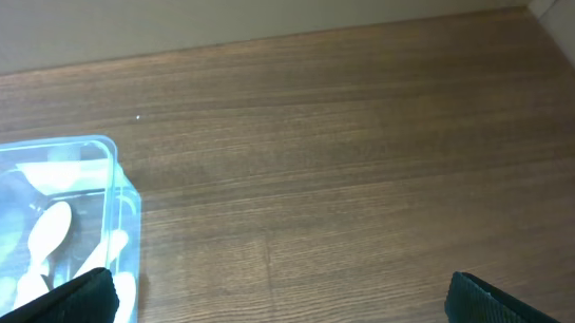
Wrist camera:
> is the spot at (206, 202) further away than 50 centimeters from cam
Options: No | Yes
No
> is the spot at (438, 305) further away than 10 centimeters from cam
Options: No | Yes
Yes
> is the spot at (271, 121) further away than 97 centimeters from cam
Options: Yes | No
No
